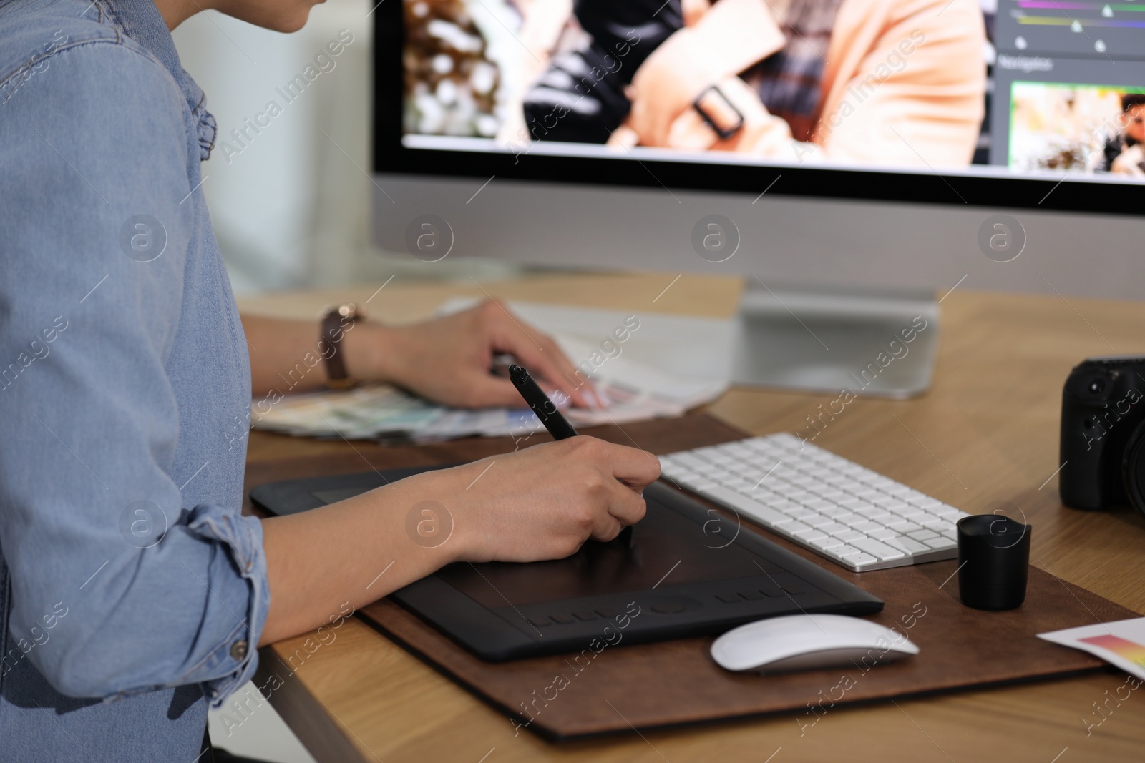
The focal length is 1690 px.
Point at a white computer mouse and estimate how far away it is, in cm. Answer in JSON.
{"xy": [809, 644], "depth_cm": 84.6}
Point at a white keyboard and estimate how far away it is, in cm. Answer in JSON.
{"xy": [820, 501], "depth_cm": 107.1}
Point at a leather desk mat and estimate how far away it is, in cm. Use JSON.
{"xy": [694, 668], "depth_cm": 85.8}
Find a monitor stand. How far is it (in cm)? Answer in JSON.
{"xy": [835, 341], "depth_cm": 142.4}
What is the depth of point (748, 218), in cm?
136.4
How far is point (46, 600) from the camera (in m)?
0.810
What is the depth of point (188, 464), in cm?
92.9
